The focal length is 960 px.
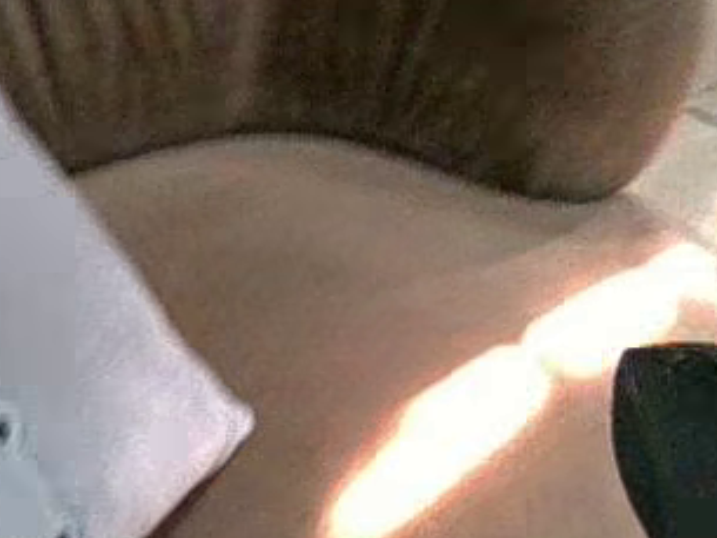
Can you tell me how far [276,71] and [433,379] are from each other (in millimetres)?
313

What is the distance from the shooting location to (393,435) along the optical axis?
0.52 metres

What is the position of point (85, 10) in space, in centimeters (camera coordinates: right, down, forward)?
(-19.0, -17.9, 65.6)

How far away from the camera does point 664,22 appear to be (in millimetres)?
682

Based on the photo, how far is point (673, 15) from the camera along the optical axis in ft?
2.24

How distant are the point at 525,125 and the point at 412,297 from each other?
187 millimetres

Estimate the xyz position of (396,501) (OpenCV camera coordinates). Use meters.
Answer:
(0.017, 0.119, 0.491)

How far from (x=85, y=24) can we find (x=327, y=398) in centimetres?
32.4

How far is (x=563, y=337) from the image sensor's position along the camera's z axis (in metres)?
0.61

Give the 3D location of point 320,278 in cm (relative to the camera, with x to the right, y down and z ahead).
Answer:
(-2.6, 0.7, 61.2)

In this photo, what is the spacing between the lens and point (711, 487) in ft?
0.30

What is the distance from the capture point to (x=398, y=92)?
745mm

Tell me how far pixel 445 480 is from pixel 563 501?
0.216 ft

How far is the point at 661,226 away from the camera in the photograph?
2.472 ft

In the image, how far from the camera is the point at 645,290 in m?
0.67

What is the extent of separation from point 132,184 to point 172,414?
0.903ft

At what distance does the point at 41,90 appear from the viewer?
659 millimetres

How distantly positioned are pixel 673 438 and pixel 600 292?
571mm
